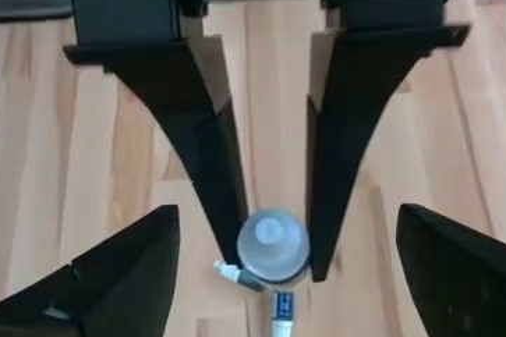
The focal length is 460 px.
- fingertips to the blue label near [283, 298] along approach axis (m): 0.218
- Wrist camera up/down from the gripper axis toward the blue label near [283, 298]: down
